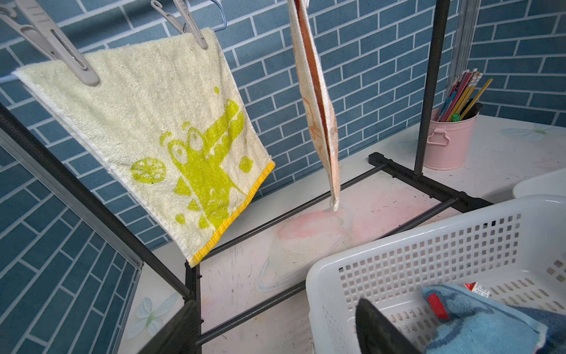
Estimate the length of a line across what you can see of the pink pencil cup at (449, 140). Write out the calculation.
Real size: about 10.9 cm
Opposite edges: (445, 170), (452, 122)
Size in the image = sqrt((452 - 445)^2 + (170 - 122)^2) = 49 px
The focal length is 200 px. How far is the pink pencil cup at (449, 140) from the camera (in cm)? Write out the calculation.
Depth = focal length * real size / size in the image = 200 * 10.9 / 49 = 44.5 cm
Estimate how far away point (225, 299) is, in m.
0.394
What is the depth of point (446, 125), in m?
0.422
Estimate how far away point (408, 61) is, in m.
0.612
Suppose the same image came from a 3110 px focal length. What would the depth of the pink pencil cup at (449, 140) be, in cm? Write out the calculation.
Depth = focal length * real size / size in the image = 3110 * 10.9 / 49 = 691.8 cm
